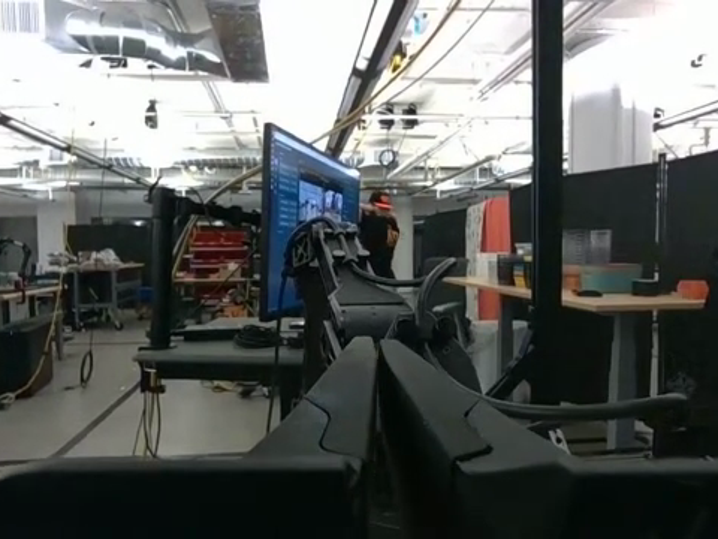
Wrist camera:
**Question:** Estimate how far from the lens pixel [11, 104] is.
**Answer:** Approximately 4.25 m.

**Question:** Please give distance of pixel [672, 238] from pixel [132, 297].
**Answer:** Approximately 5.27 m.

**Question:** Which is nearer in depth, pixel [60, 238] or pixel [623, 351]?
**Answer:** Pixel [623, 351].

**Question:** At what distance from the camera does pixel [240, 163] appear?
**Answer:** Approximately 5.18 m.

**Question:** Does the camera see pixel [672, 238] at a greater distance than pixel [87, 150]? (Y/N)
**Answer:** N.

